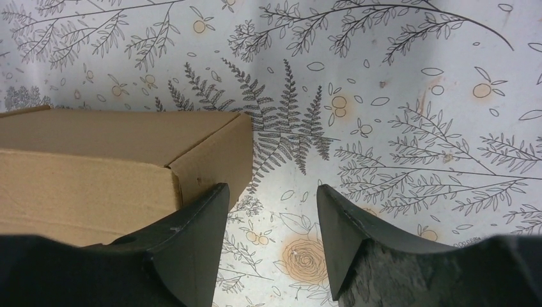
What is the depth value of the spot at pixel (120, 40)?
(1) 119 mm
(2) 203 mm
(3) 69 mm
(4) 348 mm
(2) 203 mm
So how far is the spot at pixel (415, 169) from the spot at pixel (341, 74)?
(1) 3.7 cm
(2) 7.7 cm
(2) 7.7 cm
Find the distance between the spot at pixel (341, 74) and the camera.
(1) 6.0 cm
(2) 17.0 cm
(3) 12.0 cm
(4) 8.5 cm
(2) 17.0 cm
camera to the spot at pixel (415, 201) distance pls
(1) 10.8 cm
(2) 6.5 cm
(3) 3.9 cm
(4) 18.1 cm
(4) 18.1 cm
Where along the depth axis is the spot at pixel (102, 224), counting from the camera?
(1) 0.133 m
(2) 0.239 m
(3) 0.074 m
(1) 0.133 m
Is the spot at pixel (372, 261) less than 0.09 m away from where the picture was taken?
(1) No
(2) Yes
(2) Yes
